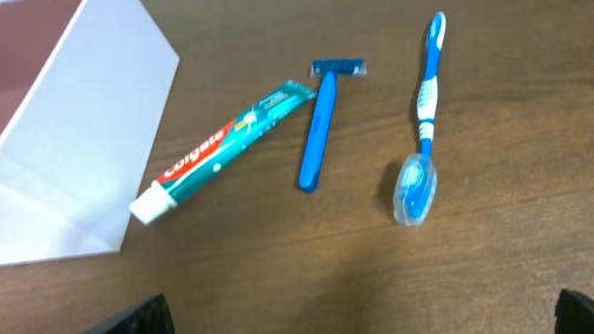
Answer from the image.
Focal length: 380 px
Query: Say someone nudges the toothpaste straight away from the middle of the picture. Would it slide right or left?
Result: Left.
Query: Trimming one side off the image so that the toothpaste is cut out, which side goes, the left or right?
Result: Left.
